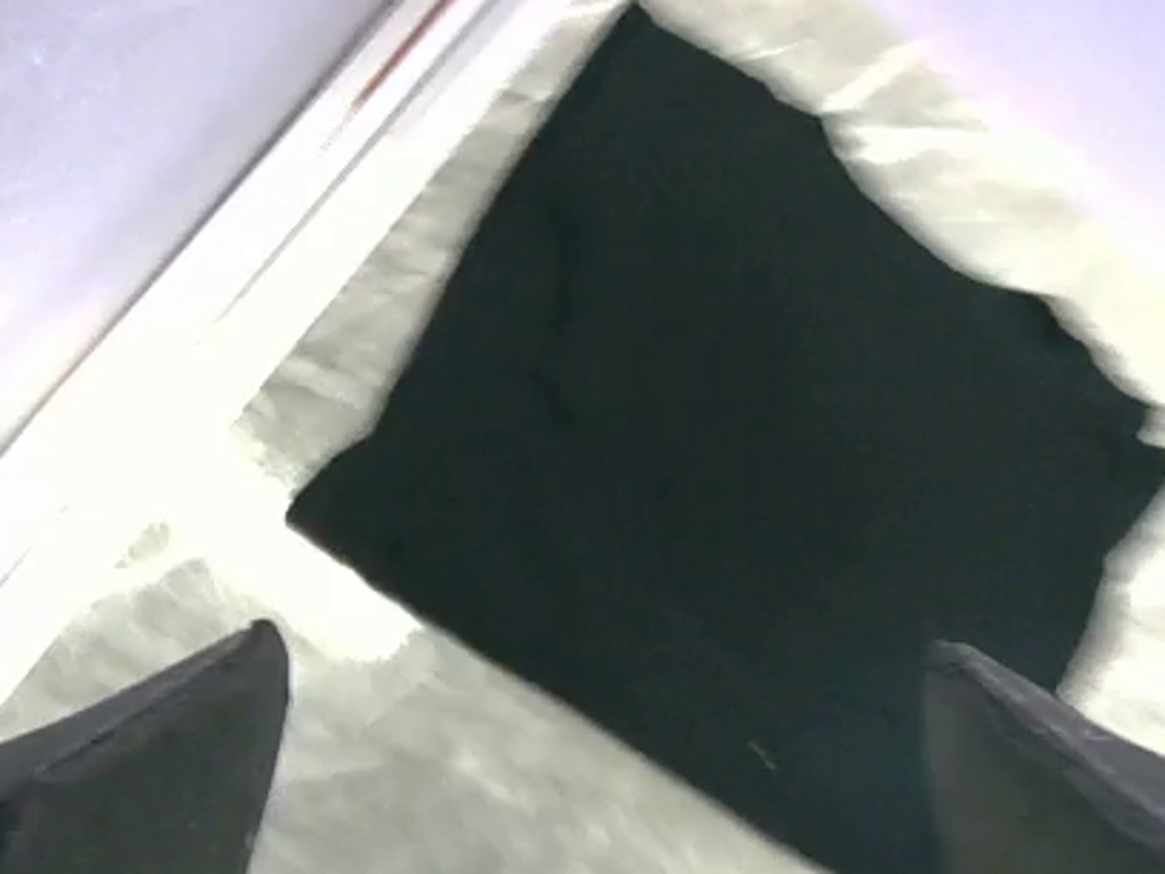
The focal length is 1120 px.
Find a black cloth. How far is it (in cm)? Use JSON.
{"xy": [712, 452], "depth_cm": 41.3}
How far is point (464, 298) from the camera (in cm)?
39.1
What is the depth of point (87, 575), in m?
0.347
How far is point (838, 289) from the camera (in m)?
0.435
